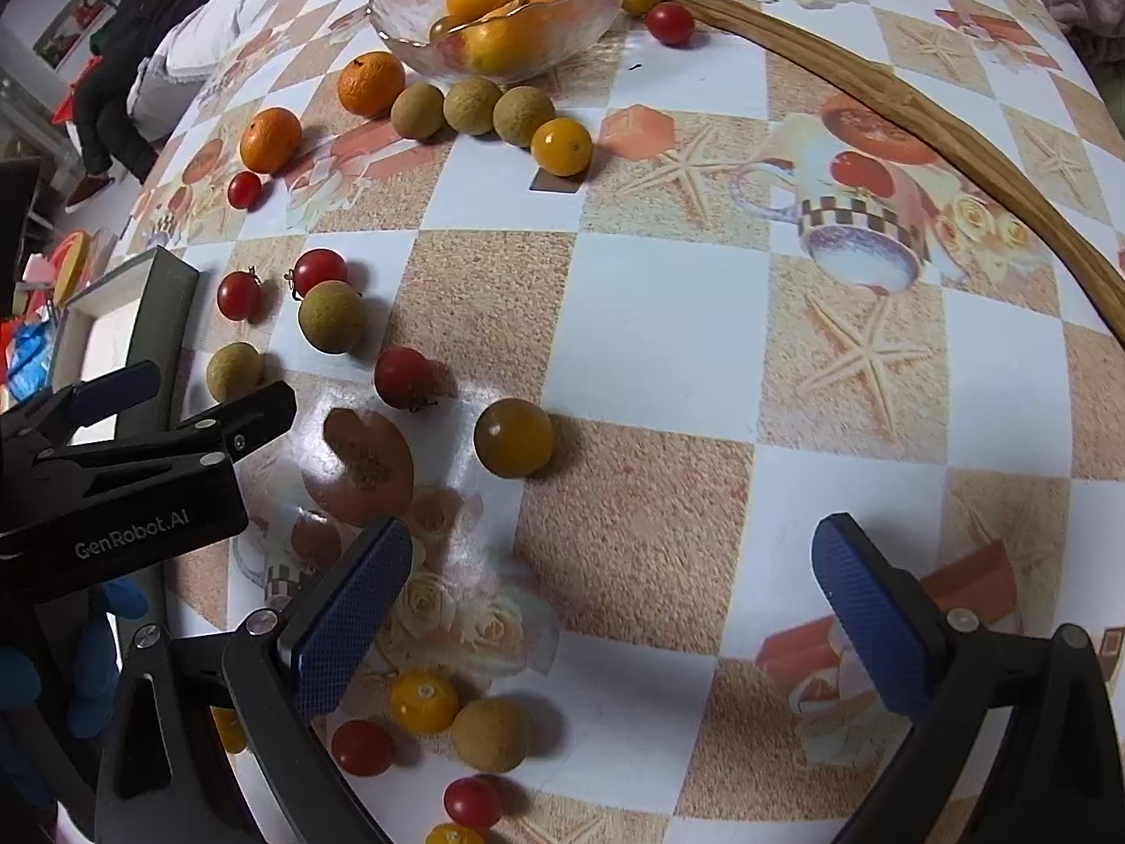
How far is the longan @ (490,736) located from the dark yellow tomato @ (513,437) in centimeters? 8.6 centimetres
How wide is the dark yellow tomato @ (513,437), for grasping purposes in centimeters? 2.3 centimetres
Guess how far the dark yellow tomato @ (513,437) is from the lens. Measure in centimeters. 12.5 centimetres
Which is further off, the long curved wooden stick @ (932,123) or the longan @ (490,736)? the long curved wooden stick
